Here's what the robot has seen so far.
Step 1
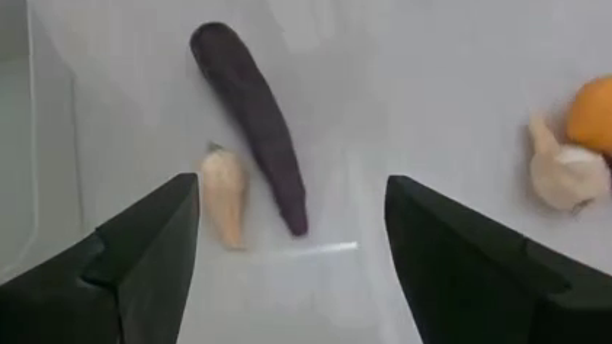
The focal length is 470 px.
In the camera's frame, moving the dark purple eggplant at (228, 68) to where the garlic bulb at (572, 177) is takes 20.9 cm to the right, 7.0 cm down and 4.8 cm back.
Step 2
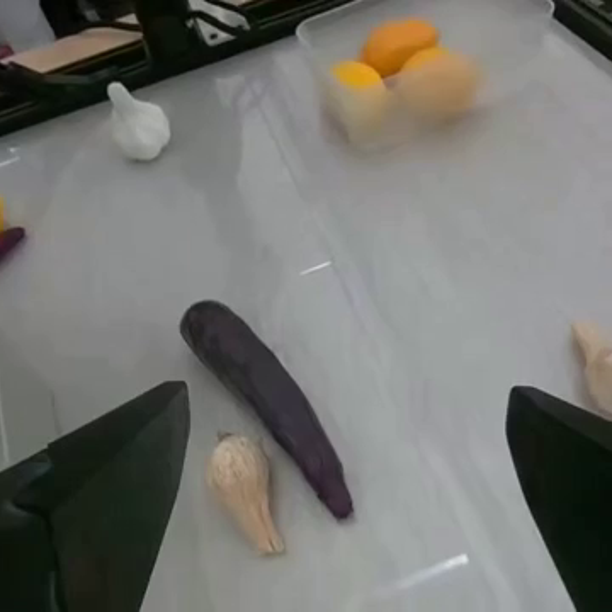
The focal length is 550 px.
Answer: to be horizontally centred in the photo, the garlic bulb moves right.
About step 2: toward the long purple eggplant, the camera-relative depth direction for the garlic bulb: closer
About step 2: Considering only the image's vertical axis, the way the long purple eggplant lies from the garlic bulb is down.
